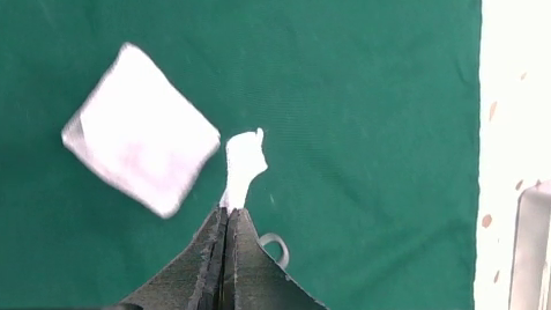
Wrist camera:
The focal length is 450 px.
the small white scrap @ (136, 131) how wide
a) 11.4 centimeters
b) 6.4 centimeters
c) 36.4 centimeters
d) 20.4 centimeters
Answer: b
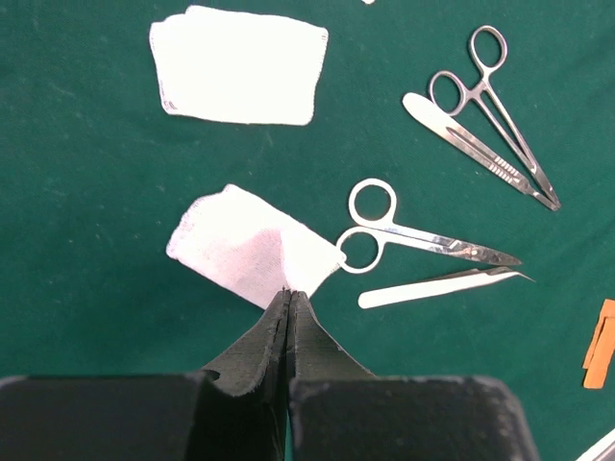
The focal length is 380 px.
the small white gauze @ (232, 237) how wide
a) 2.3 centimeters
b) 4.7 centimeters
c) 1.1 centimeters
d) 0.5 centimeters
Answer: b
